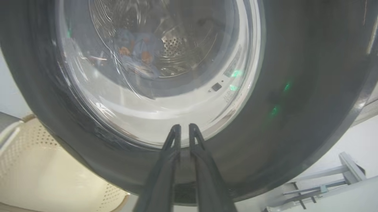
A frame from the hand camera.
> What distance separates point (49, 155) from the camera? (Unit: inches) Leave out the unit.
14.6
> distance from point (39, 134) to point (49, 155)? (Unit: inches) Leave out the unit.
2.6
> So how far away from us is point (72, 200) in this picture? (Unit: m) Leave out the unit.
0.328
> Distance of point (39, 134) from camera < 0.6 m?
yep
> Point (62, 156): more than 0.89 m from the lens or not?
nope
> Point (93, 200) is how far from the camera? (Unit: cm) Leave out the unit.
32.0
